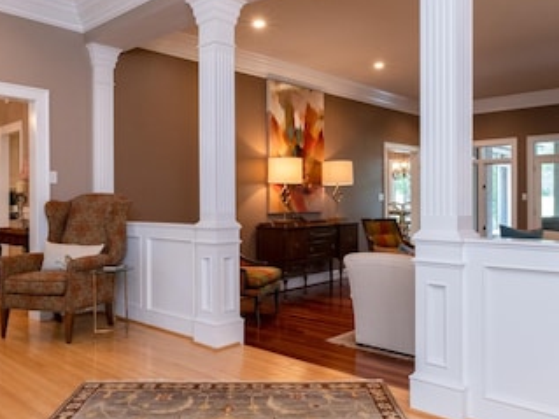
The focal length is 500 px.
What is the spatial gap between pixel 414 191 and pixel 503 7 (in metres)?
4.77

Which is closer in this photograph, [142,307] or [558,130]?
[142,307]

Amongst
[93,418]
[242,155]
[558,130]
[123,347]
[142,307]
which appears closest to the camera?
[93,418]

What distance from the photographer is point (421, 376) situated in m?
2.52

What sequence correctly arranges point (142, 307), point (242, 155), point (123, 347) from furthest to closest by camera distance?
point (242, 155)
point (142, 307)
point (123, 347)

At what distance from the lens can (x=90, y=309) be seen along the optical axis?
408cm

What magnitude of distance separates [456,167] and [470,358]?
917 mm

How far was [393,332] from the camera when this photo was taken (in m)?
3.59

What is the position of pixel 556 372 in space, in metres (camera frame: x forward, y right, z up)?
(2.17, 1.19, -0.71)

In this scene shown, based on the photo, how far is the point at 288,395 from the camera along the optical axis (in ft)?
8.89

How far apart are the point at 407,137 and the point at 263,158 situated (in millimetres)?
3777

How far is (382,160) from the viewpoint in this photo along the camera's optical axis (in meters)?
8.40

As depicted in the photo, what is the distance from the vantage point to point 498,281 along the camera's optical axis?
91.5 inches

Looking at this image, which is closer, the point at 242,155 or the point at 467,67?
the point at 467,67

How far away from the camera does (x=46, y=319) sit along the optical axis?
437 cm

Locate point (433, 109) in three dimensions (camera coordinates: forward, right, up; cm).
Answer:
(245, 75, 49)

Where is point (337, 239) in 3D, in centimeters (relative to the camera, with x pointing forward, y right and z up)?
(665, 76, -40)

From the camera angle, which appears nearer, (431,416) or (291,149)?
(431,416)

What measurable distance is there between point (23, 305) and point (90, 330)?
59cm

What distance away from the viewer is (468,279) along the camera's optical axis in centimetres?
239

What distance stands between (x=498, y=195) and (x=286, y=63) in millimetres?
4957

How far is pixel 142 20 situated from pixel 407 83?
15.4 feet

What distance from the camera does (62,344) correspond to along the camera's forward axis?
3643 mm
